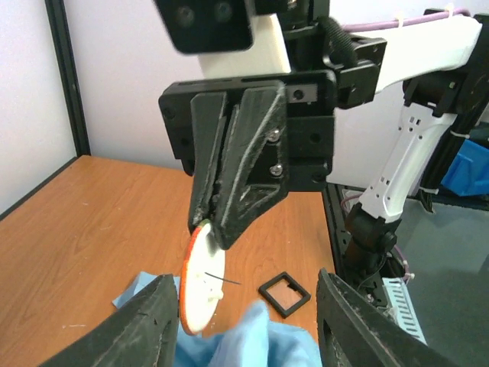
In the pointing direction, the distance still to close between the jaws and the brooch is 0.4 inches.
